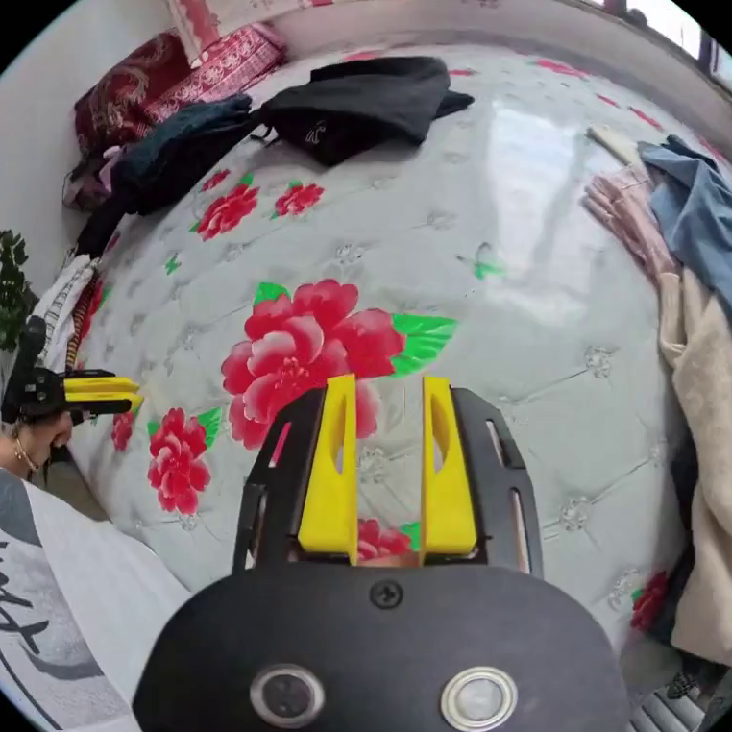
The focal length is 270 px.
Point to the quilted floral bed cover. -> (508, 233)
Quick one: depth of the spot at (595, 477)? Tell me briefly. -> That's 19.2 centimetres.
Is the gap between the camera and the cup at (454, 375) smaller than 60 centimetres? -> No cup in view, so I can't say.
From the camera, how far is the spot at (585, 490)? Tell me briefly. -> It's about 19.1 centimetres away.
